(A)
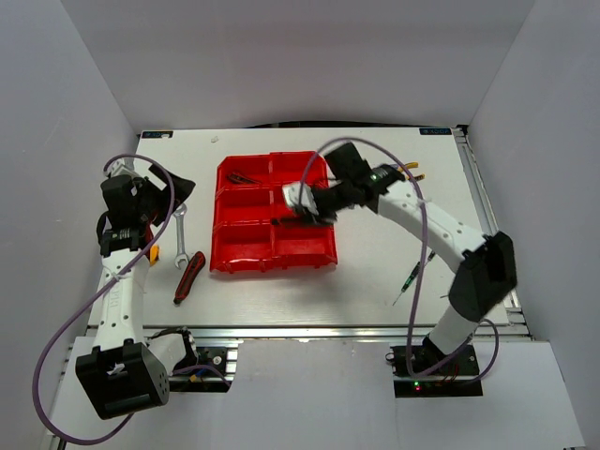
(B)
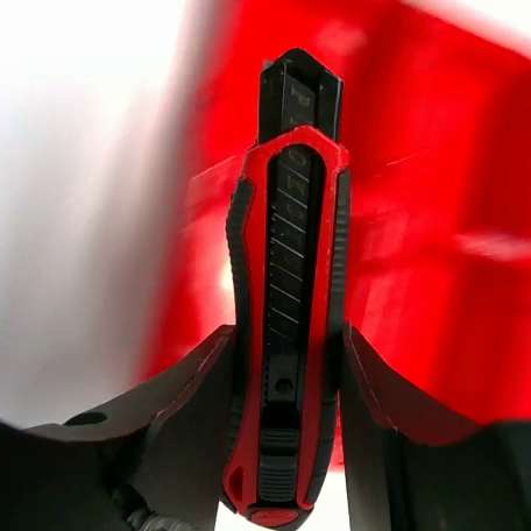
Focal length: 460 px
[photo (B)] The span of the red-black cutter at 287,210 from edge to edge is 3.1 cm.
